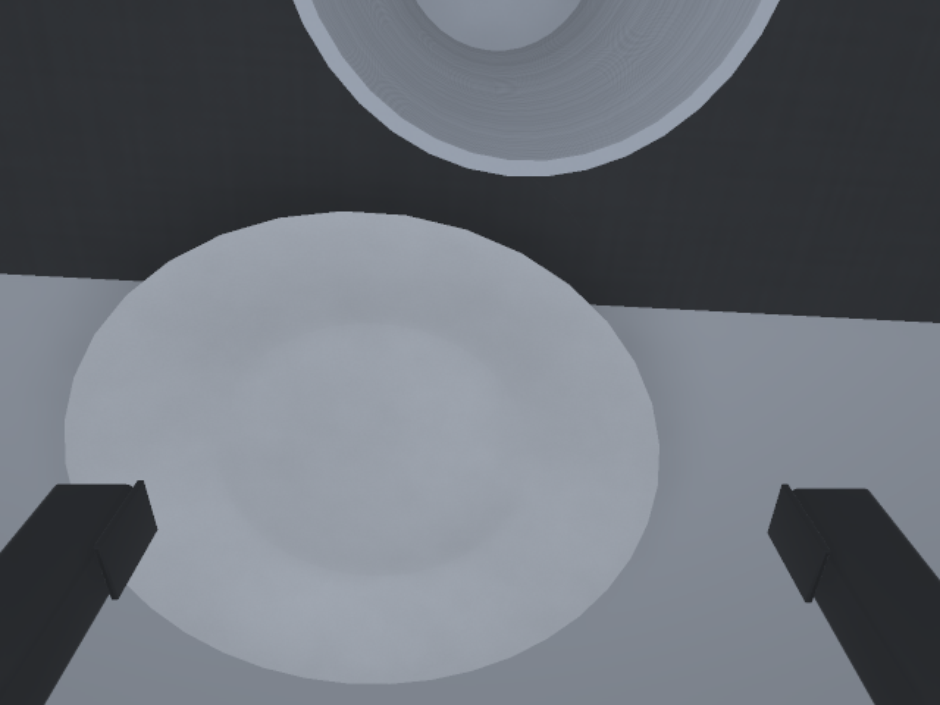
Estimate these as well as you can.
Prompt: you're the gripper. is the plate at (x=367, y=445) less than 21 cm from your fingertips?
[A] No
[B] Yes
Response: B

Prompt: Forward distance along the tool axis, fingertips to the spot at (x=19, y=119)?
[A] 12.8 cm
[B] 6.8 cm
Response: A

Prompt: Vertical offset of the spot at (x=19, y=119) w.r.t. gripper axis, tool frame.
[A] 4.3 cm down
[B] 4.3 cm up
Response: B

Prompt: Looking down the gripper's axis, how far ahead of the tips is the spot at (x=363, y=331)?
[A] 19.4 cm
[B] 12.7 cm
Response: B

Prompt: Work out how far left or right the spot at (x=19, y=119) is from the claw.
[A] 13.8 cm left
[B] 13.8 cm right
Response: A

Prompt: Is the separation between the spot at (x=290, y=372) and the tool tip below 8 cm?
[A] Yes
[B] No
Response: B

